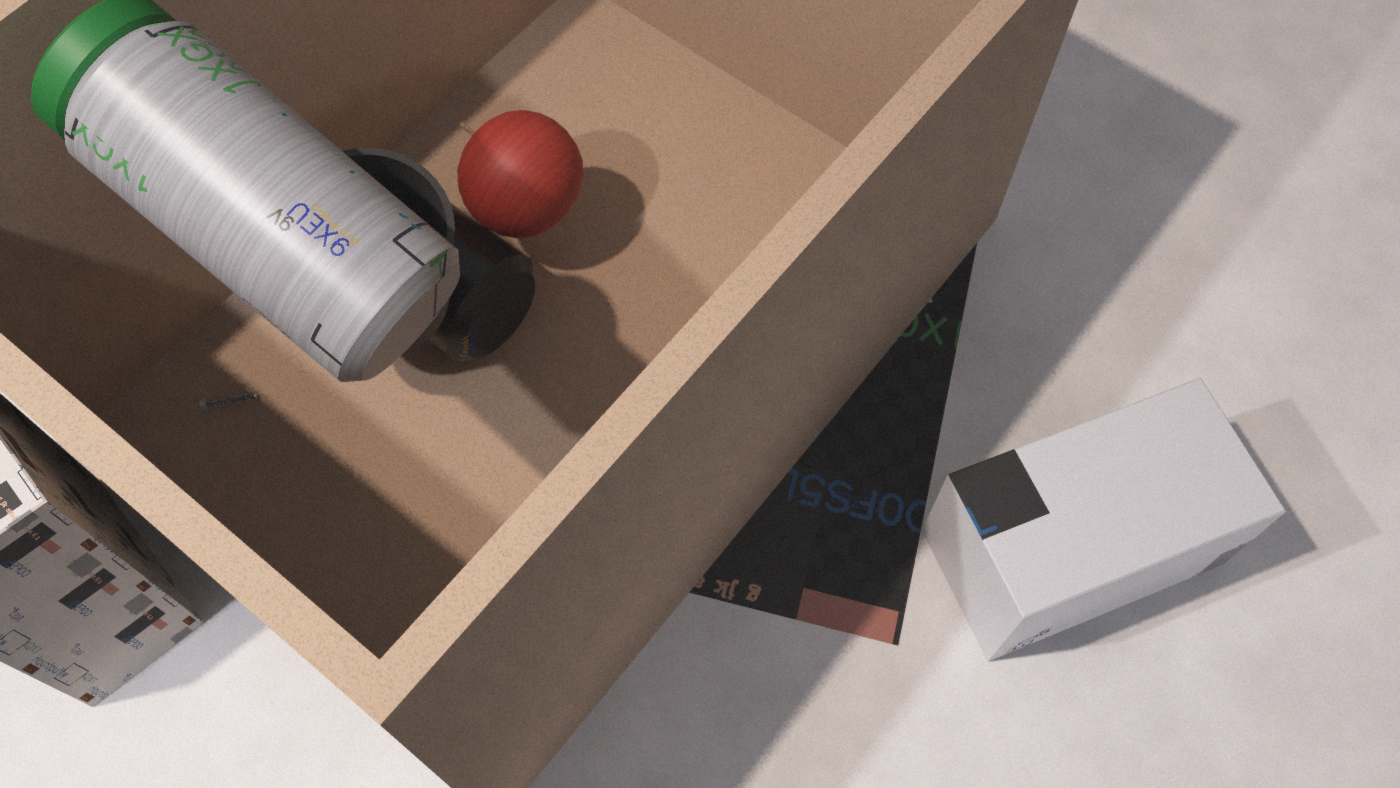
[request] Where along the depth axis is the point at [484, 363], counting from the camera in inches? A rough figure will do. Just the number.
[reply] 25
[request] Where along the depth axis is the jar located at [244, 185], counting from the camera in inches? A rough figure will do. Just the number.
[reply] 17
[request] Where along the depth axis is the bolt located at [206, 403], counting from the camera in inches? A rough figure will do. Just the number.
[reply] 25
